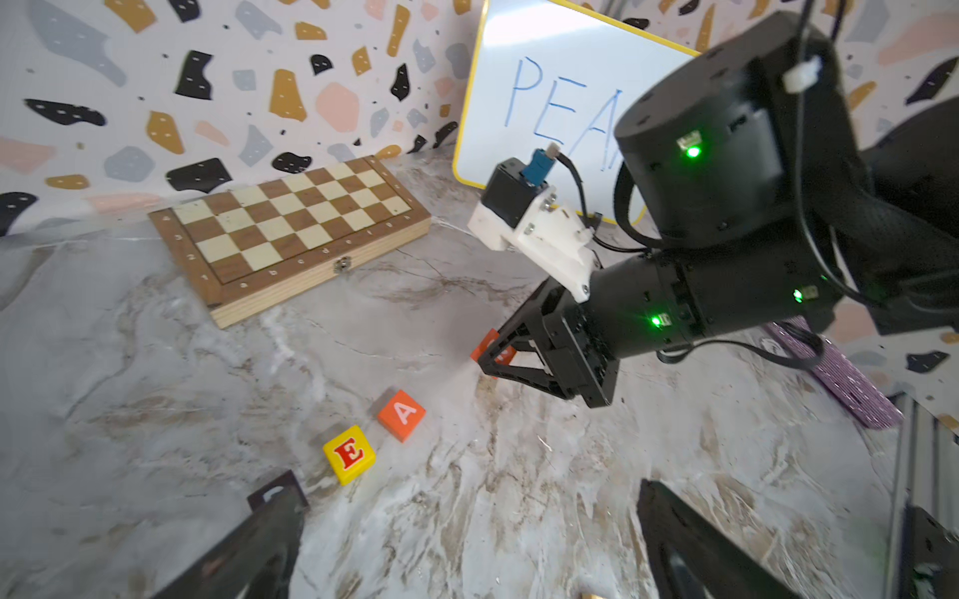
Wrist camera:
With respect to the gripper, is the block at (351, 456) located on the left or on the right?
left
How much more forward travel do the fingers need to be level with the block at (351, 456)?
118 millimetres
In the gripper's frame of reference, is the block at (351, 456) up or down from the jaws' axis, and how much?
down: 118 millimetres
